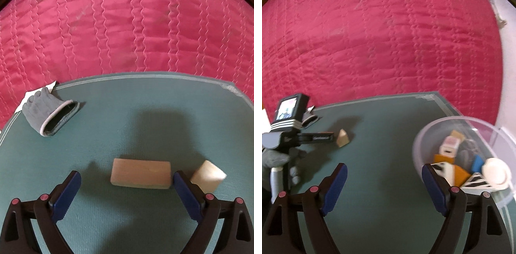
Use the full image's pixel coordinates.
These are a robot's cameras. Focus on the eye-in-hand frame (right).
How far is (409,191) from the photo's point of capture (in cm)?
16.2

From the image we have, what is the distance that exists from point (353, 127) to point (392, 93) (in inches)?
11.34

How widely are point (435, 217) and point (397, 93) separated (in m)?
0.514

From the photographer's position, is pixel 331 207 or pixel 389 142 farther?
pixel 389 142

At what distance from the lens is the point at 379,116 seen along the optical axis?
14.93 inches

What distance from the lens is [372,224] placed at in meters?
0.122

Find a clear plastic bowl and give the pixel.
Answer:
[466,153]

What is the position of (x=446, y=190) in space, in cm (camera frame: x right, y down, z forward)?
(4.0, 4.3, 6.8)

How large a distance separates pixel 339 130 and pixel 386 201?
255mm

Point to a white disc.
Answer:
(497, 173)

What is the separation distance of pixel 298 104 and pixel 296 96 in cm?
2.1

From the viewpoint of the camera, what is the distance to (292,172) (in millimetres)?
163

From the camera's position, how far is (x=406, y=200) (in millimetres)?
150

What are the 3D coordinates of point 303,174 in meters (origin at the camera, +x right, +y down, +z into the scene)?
(-0.187, 0.102, 0.201)

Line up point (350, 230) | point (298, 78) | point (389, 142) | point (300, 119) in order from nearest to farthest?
point (350, 230) < point (300, 119) < point (389, 142) < point (298, 78)

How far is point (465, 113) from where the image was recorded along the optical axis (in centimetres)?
57.0

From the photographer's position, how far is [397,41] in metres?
0.424

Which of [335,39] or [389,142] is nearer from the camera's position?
[389,142]

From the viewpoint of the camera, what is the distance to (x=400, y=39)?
0.418 meters
